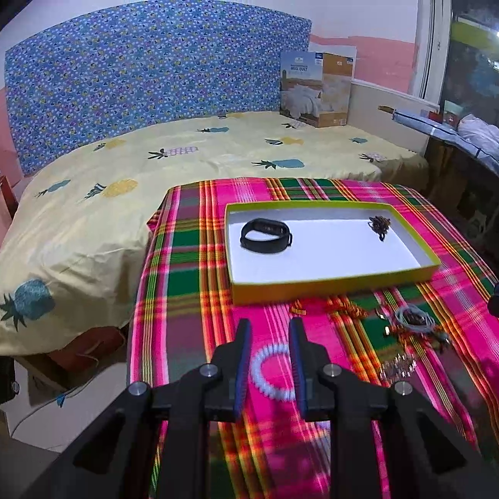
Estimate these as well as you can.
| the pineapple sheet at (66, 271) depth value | 34 centimeters |
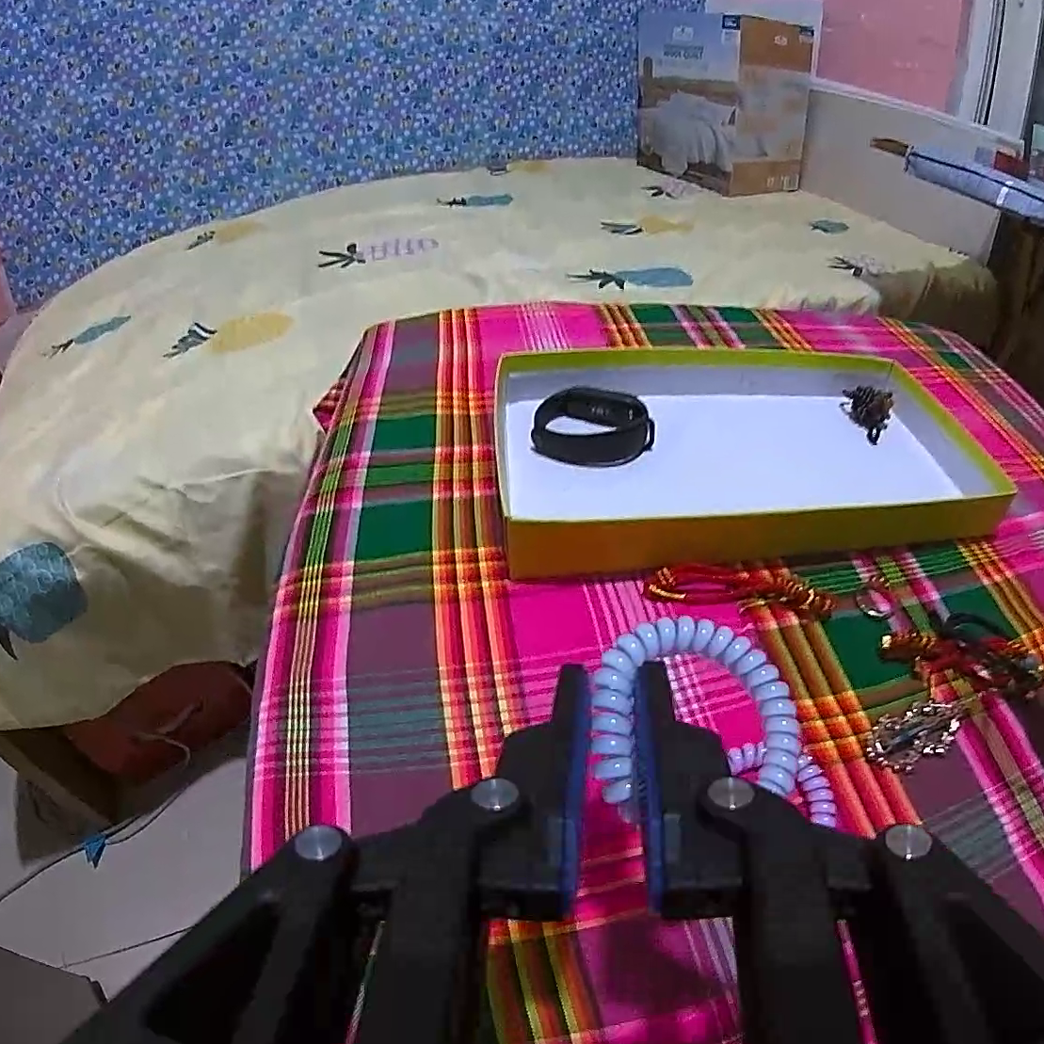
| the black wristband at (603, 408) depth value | 33 centimeters |
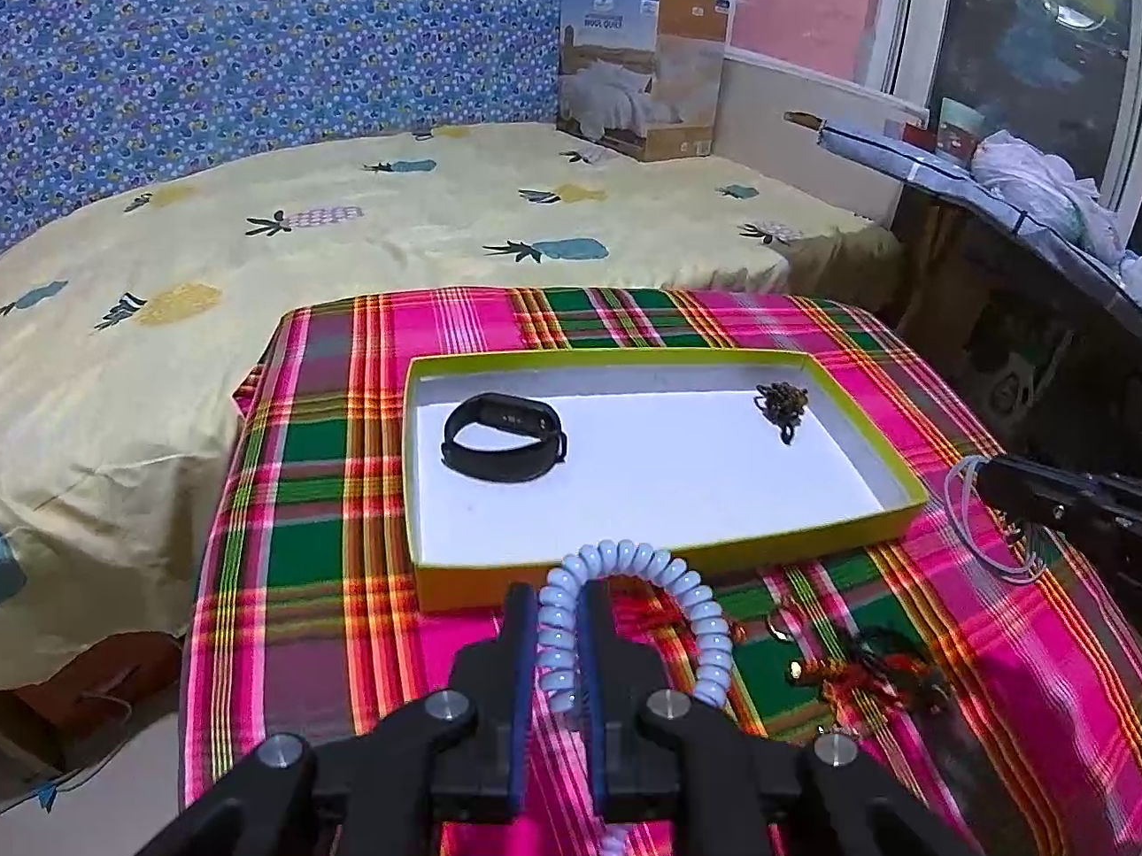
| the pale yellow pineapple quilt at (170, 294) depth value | 56 centimeters |
